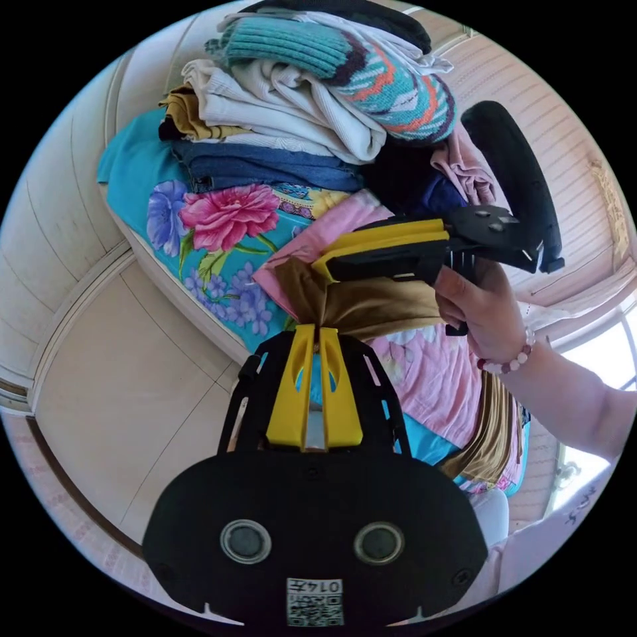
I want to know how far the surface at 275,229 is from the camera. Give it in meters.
It's about 0.184 meters away.
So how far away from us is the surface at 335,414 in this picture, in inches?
2.7 inches.
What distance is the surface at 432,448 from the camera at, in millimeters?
I'd estimate 236 millimeters.
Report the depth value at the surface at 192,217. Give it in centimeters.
Approximately 16.3 centimeters.
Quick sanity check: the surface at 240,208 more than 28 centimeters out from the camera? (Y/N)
N
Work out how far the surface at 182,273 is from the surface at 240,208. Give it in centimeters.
Around 10.4 centimeters, point to point.
